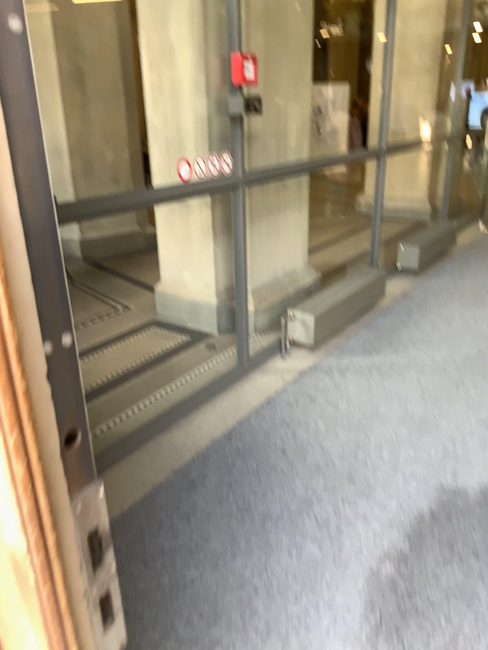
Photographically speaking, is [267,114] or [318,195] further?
[318,195]

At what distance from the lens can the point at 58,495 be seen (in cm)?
44

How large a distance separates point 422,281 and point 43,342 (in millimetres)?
4904

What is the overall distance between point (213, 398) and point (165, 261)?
54.3 inches

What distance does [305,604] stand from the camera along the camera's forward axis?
1.74 meters

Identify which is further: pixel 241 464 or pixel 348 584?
pixel 241 464

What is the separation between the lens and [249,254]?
377 cm

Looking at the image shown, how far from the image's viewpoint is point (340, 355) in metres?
3.49

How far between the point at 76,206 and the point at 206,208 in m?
1.68

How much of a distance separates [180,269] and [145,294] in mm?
1014

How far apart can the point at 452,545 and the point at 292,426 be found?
0.96 meters

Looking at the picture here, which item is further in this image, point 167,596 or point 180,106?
point 180,106

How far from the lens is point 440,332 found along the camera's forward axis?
12.5 ft

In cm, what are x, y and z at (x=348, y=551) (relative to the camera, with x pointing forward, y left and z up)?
(195, -37, -82)

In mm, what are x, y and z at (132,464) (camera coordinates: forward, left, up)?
(2447, 512, -643)

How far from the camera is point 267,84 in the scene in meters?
3.56

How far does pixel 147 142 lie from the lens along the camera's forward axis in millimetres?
3803

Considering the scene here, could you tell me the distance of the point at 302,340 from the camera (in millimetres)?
3428

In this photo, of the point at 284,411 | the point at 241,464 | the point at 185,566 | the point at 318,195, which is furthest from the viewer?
the point at 318,195

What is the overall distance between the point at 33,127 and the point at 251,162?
3246 millimetres

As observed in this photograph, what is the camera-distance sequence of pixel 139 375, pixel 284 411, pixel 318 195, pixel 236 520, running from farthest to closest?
1. pixel 318 195
2. pixel 139 375
3. pixel 284 411
4. pixel 236 520

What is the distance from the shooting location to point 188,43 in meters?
3.36

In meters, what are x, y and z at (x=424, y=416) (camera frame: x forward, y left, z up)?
(2.78, -0.92, -0.48)
